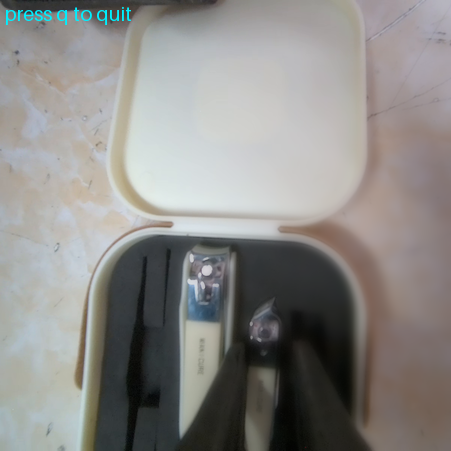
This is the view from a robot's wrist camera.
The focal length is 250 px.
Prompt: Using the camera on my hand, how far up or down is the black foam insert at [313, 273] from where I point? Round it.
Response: Up: 0.02 m

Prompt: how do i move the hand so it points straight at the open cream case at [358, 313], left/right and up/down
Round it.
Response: Right: 0.04 m and up: 0.01 m

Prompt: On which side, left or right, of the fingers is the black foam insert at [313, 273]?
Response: Right

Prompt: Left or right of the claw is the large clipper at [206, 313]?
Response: Left

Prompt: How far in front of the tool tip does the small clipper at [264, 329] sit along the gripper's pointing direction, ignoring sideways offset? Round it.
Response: Approx. 0.01 m

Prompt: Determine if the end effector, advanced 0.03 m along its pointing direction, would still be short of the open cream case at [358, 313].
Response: No

